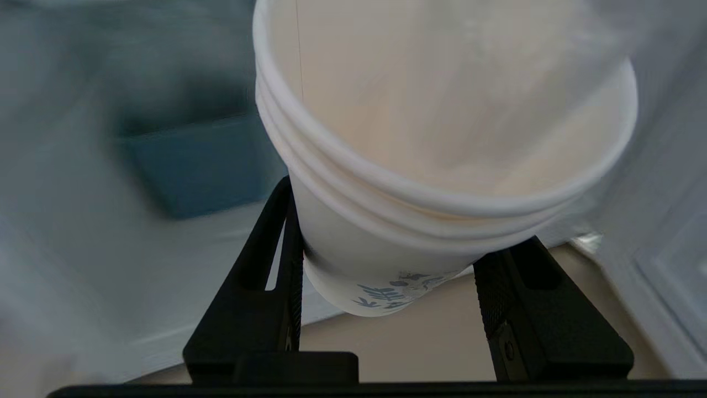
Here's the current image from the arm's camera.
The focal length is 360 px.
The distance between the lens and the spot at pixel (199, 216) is 27.0 centimetres.
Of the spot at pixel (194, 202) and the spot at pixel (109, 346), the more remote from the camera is the spot at pixel (194, 202).
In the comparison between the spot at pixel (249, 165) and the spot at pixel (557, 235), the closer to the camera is the spot at pixel (249, 165).
